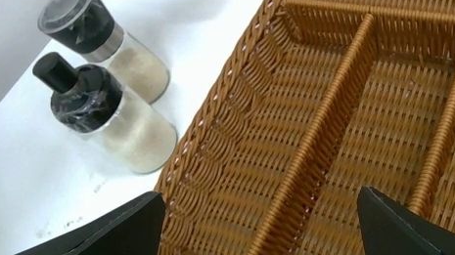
In gripper-forward terms, how far away is the grey-lidded jar located at [76, 19] from the tips in inches? Use a full sentence.
Counting only the direction the gripper points, the grey-lidded jar located at [76, 19] is ahead of the jaw tips by 8.9 inches.
Along the gripper's pointing direction, how far is the fingertip plane from the wicker tray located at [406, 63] in inches? Use a full sentence.
Measured along the approach axis, the fingertips are short of the wicker tray by 7.7 inches.
Left of the end effector or right of it, where's the grey-lidded jar located at [76, 19]? Use a full sentence.
From the hand's current position, the grey-lidded jar located at [76, 19] is to the left.
Estimate the left/right move needed to align the gripper with the wicker tray. Report lengths in inches. Use a full sentence.
To line the gripper up with the wicker tray, it needs to move 4.9 inches to the right.
